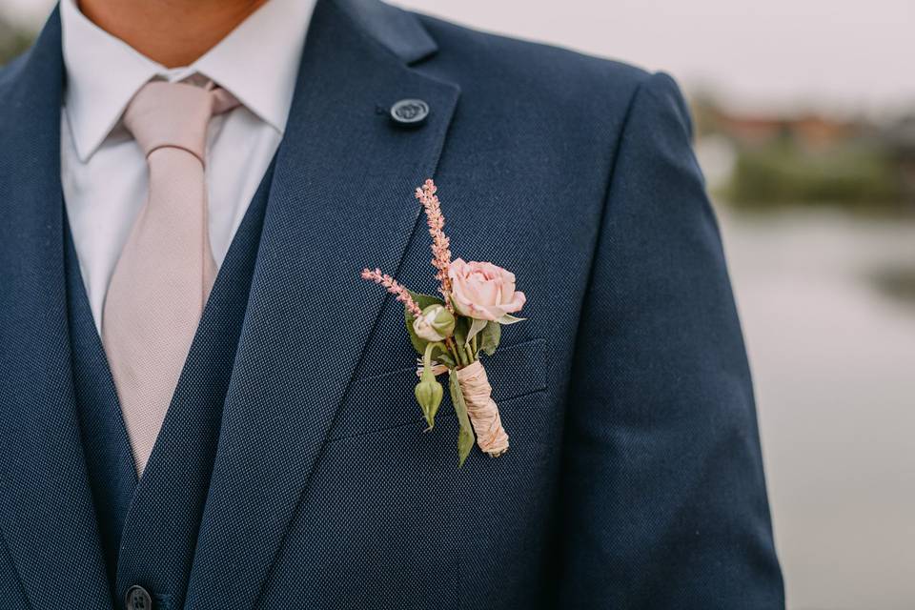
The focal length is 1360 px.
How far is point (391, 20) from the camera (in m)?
0.73
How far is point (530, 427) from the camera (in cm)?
64.3
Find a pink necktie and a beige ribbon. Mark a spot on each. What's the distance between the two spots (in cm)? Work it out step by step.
Pink necktie: at (162, 258), depth ≈ 64.9 cm
Beige ribbon: at (482, 410), depth ≈ 60.9 cm
Offset in the image plane ≈ 16.7 cm
Depth offset = 64.9 - 60.9 = 4.0 cm
Straight-line distance = sqrt(offset in the image plane^2 + depth offset^2) = sqrt(16.7^2 + 4.0^2) = 17.2 cm
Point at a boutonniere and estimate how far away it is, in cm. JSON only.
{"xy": [457, 333], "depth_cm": 60.2}
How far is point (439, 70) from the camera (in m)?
0.71
